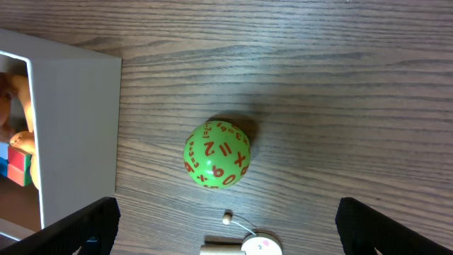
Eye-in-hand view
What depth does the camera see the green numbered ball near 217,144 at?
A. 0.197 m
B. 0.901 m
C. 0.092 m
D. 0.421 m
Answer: A
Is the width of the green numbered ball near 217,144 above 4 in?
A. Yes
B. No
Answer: B
